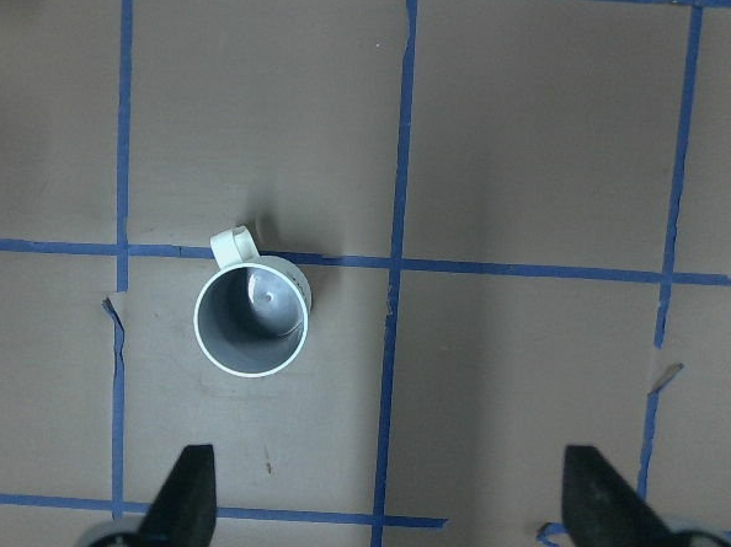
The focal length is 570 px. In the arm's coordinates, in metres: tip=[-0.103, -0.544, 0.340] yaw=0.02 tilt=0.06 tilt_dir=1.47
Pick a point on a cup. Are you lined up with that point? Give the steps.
Cup: pixel (251, 318)
Where the gripper would land: (354, 299)
Gap right in the image ≈ -0.092 m
Gap up in the image ≈ -0.015 m
Image right, in the arm's axes = (cos(yaw), sin(yaw)) = (cos(0.02), sin(0.02)) = (1.000, 0.020)
Image up, in the arm's axes = (-sin(yaw), cos(yaw)) = (-0.020, 1.000)
Move = gap right × image right + gap up × image up = -0.092 × (1.000, 0.020) + (-0.015) × (-0.020, 1.000) = (-0.092, -0.017) m
Target = tip + move = (-0.103, -0.544) + (-0.092, -0.017) = (-0.195, -0.561) m
Distance to move = √((-0.092)² + (-0.017)²) = 0.094 m
Lined up (within 0.02 m)? 0.094 ≥ 0.02, so no
